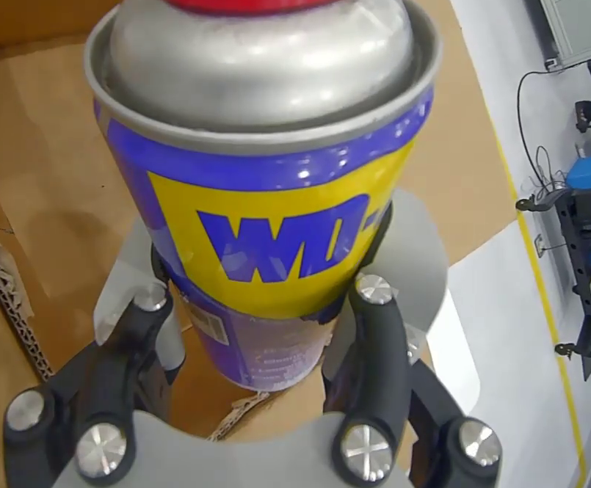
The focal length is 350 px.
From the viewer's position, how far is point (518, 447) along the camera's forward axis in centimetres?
204.5

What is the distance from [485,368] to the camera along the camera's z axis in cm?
188.8

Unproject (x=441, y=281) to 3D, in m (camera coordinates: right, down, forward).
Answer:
(0.036, 0.009, 0.092)

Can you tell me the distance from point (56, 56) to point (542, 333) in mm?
2748

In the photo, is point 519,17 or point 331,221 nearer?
point 331,221

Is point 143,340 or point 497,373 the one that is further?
point 497,373

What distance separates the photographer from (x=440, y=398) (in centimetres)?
8.5

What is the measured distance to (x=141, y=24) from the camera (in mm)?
50

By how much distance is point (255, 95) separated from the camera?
0.162ft

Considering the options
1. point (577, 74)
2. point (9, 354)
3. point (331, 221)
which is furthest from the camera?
point (577, 74)

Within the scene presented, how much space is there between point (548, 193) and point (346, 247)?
9.133 ft

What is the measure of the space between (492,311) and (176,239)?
219.1 centimetres

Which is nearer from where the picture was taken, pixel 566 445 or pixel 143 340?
pixel 143 340

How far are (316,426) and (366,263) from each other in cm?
4.3

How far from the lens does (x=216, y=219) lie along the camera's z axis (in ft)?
0.20

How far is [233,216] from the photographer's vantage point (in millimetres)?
61

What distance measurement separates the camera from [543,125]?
2615 millimetres

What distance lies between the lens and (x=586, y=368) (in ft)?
8.79

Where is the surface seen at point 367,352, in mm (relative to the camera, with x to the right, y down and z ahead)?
(15, 23, 78)

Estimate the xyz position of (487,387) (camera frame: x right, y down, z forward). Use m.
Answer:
(0.959, 0.723, 1.893)

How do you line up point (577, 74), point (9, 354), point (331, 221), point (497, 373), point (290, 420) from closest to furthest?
point (331, 221) → point (9, 354) → point (290, 420) → point (497, 373) → point (577, 74)

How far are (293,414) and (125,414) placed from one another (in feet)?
0.53

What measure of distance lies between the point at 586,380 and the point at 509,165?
1.71 metres
